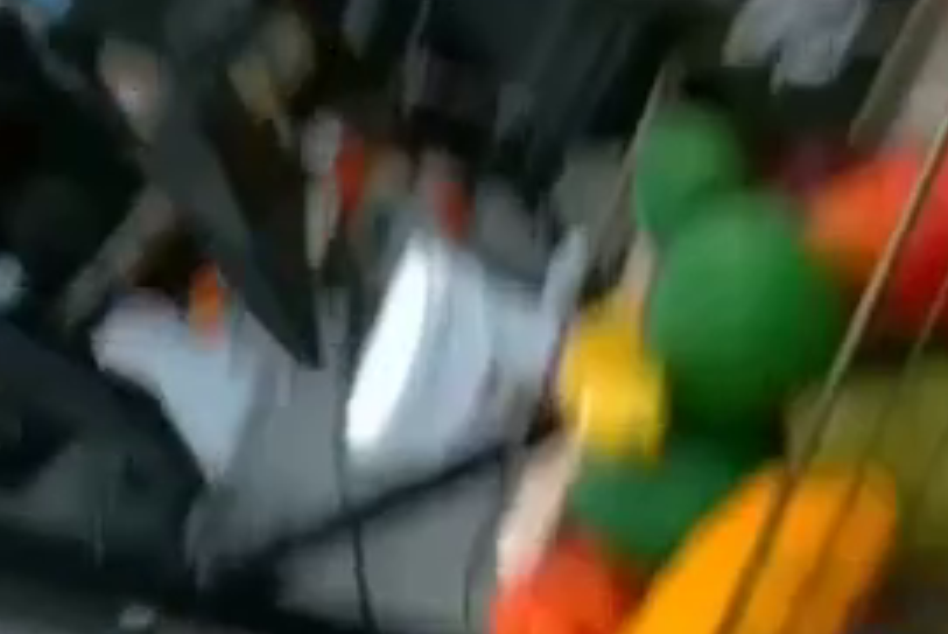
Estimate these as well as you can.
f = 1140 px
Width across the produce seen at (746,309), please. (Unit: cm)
Approximately 5.8 cm

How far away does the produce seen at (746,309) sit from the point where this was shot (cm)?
Approximately 36.8 cm

